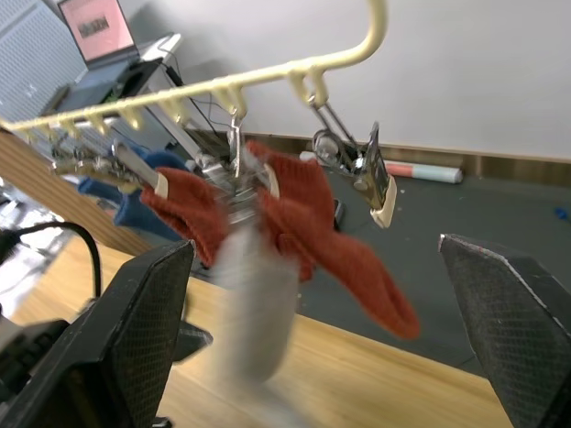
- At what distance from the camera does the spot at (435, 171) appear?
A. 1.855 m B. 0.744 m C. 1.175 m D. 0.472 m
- C
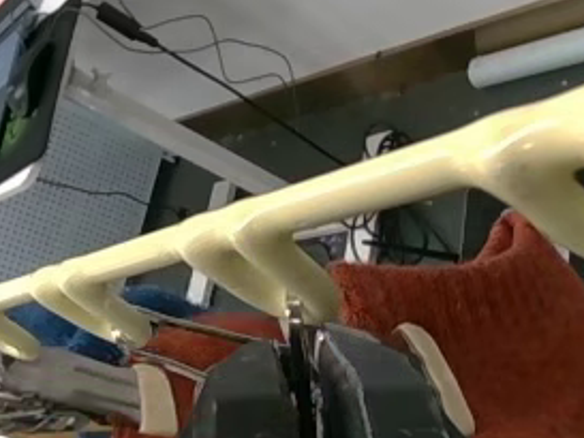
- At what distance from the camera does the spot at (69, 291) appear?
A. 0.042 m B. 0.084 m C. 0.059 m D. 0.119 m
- D
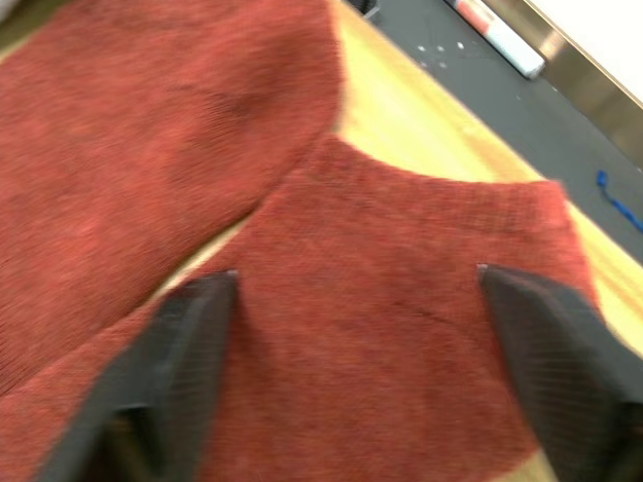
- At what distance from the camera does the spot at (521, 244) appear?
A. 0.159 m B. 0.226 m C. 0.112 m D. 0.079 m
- C
